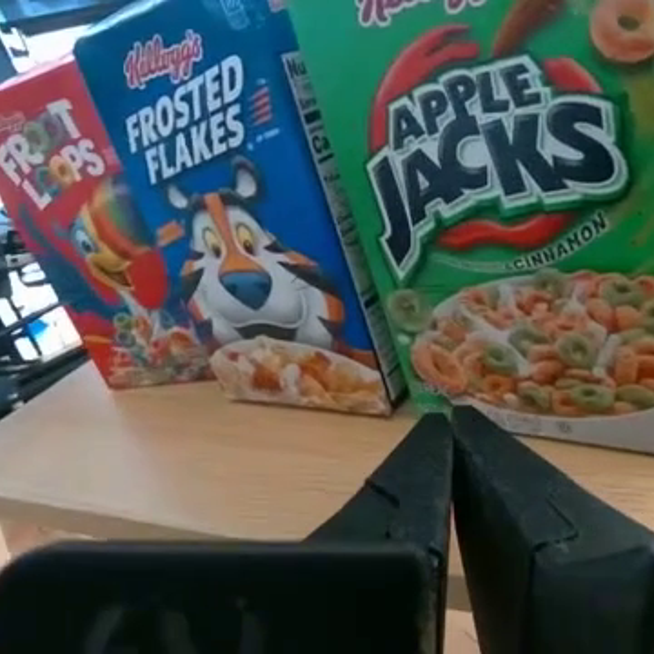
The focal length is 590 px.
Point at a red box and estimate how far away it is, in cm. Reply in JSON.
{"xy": [31, 126], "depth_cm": 20.0}
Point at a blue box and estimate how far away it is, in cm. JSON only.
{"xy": [189, 62], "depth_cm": 14.6}
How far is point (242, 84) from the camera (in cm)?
14.0
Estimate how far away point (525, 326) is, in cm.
13.2
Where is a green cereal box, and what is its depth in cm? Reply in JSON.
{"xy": [513, 108], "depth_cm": 10.9}
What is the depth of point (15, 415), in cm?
26.1
